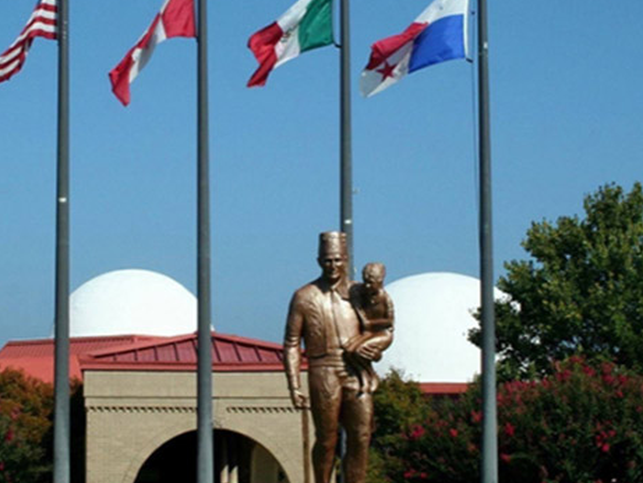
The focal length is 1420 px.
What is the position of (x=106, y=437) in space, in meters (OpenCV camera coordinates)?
(-5.21, 4.76, 34.31)

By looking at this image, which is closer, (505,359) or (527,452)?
(527,452)

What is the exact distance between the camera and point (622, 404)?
2615cm

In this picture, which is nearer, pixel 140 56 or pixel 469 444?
pixel 140 56

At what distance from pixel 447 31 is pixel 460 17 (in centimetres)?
31

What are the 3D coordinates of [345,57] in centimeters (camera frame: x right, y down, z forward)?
(35, -269, 2101)

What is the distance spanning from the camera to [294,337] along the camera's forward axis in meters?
15.4

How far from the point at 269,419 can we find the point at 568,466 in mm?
11037

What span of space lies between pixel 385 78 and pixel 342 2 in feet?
4.22

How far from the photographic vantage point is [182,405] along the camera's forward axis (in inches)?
1364

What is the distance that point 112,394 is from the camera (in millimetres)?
34525

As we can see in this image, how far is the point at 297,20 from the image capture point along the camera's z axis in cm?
2117

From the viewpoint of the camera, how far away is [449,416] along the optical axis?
93.2ft

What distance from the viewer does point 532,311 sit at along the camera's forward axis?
41.3 meters

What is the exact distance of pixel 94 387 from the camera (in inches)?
1359

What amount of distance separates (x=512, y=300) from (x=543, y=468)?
1673cm

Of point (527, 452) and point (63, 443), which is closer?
point (63, 443)

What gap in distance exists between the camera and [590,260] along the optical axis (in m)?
40.6

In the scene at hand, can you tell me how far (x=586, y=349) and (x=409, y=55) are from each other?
21795mm

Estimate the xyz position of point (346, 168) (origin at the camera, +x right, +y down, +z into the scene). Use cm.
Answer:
(36, -105, 2056)

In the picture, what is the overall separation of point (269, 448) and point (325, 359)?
20.2 m

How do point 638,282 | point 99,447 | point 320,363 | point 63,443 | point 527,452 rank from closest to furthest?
point 320,363, point 63,443, point 527,452, point 99,447, point 638,282

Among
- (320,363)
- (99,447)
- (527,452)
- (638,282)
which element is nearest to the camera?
(320,363)
